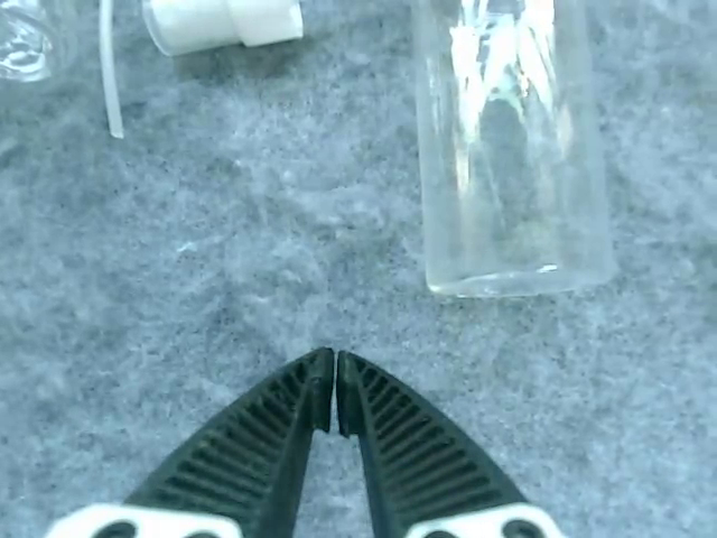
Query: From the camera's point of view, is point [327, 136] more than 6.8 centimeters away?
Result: yep
